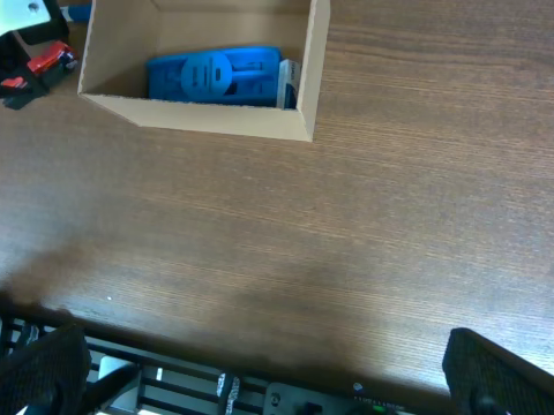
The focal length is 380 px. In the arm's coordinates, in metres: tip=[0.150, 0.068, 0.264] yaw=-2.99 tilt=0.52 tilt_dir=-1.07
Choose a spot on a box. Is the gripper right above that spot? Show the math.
Box: pixel (141, 29)
Where the gripper would land: (323, 257)
Error right in the picture ≈ -0.188 m
Error up in the picture ≈ 0.237 m
Picture right, in the arm's axes = (cos(yaw), sin(yaw)) = (cos(-2.99), sin(-2.99)) = (-0.989, -0.151)
Picture up, in the arm's axes = (-sin(yaw), cos(yaw)) = (0.151, -0.989)
Move = error right × picture right + error up × picture up = -0.188 × (-0.989, -0.151) + 0.237 × (0.151, -0.989) = (0.222, -0.206) m
Target = tip + move = (0.150, 0.068) + (0.222, -0.206) = (0.372, -0.138) m
Length of the move = √(0.222² + (-0.206)²) = 0.303 m
Lined up (within 0.02 m)? 0.303 ≥ 0.02, so no
